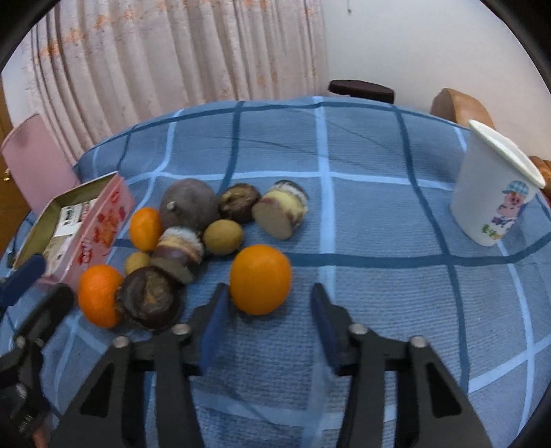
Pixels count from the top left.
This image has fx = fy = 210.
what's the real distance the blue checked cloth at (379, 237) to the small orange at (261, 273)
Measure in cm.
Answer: roughly 10.1 centimeters
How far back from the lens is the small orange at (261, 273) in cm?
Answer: roughly 10.8 centimeters
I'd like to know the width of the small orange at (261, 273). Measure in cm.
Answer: roughly 3.4 centimeters
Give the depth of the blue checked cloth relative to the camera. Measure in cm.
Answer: roughly 15.0 centimeters
